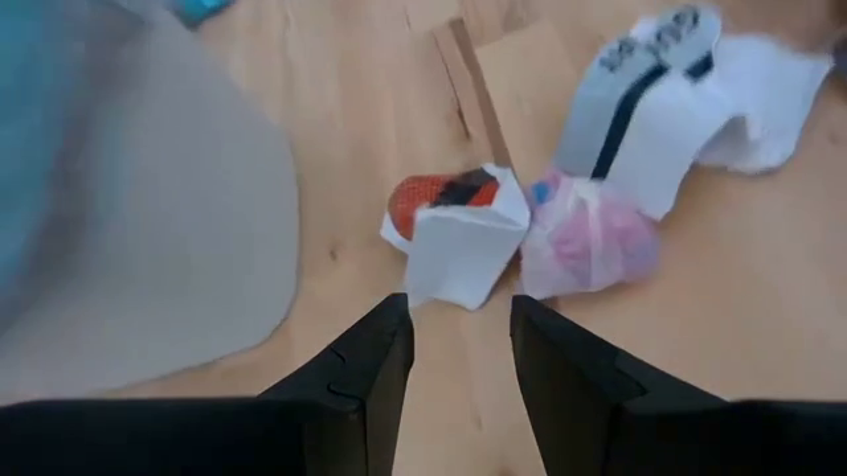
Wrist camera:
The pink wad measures 1.8 in across.
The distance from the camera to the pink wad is 6.2 in.
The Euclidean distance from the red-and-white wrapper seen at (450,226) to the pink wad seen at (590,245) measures 2.1 in.
